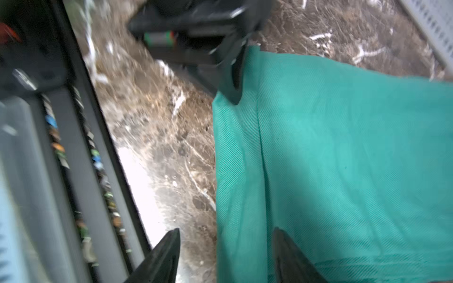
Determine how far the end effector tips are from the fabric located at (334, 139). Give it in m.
That's about 0.167 metres.
